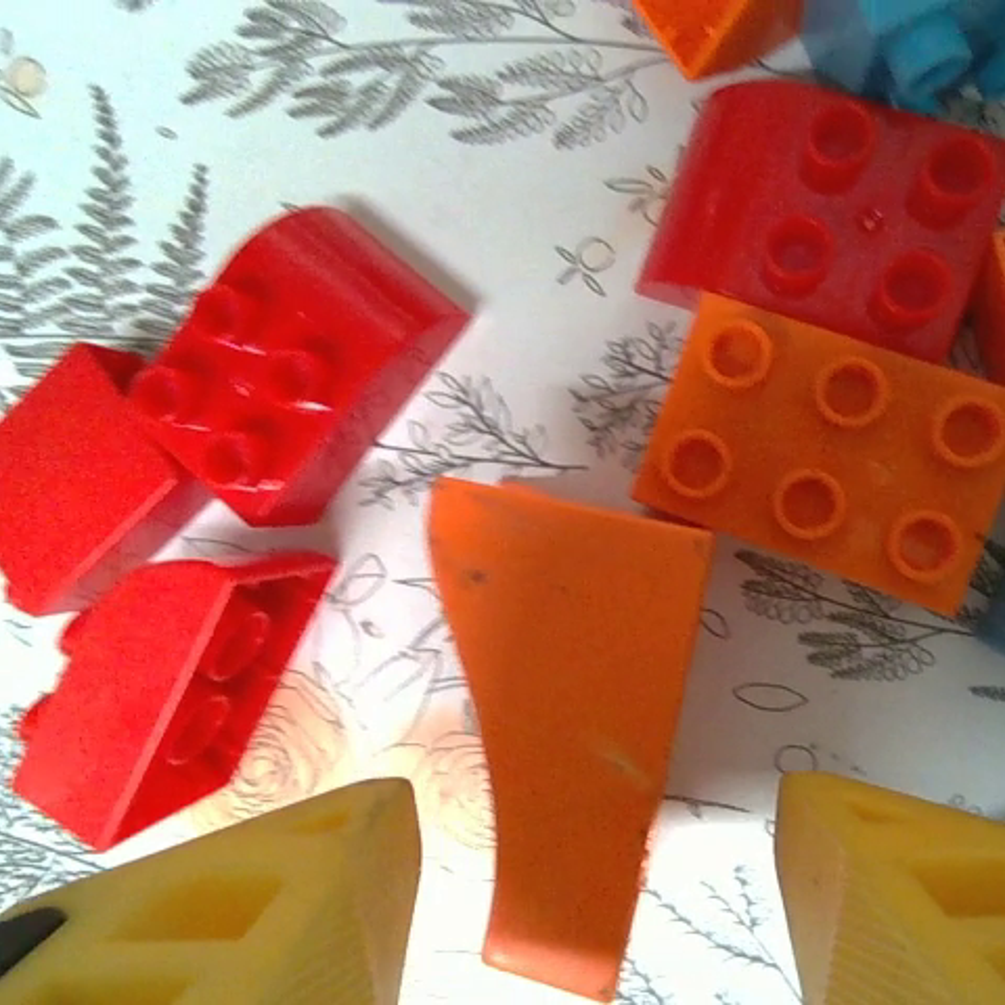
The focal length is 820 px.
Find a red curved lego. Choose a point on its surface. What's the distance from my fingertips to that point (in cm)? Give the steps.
Where the fingertips would meet: at (598, 813), depth: about 9.3 cm
Red curved lego: at (155, 706), depth: about 11.9 cm
Ahead = object depth - fingertip depth = 11.9 - 9.3 = 2.6 cm
Right of the fingertips: about -6.5 cm
Down from the fingertips: about -0.5 cm
Straight-line distance = sqrt(ahead^2 + right^2 + down^2) = sqrt(2.6^2 + (-6.5)^2 + (-0.5)^2) = 7.0 cm
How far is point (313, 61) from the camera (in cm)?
14.7
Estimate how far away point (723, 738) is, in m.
0.134
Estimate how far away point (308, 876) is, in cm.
6.8
